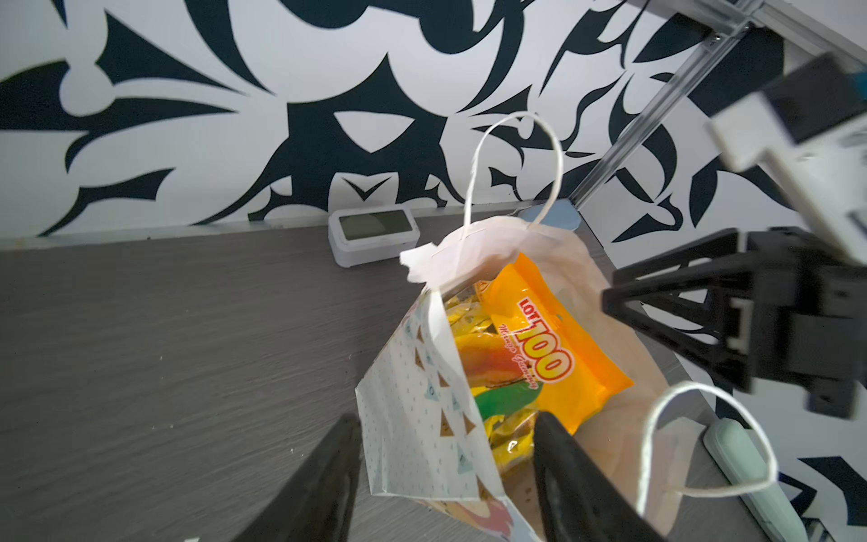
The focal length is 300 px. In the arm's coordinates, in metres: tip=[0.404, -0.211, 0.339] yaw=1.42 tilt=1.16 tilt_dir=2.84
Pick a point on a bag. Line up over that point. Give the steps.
Bag: at (429, 460)
Spot straight below the gripper: (343, 492)
Offset right in the picture ~ 0.040 m
Offset up in the picture ~ 0.010 m
Picture right, in the arm's axes = (cos(yaw), sin(yaw)) = (cos(1.42), sin(1.42)) = (0.150, 0.989)
Picture up, in the arm's axes = (-sin(yaw), cos(yaw)) = (-0.989, 0.150)
Move = offset right * picture right + offset up * picture up = 0.040 * (0.150, 0.989) + 0.010 * (-0.989, 0.150) = (-0.004, 0.041) m
Target = tip + move = (0.404, -0.211) + (-0.004, 0.041) = (0.400, -0.170) m
Length of the move = sqrt((-0.004)**2 + 0.041**2) = 0.041 m
Already lined up (within 0.02 m)? 0.041 >= 0.02, so no
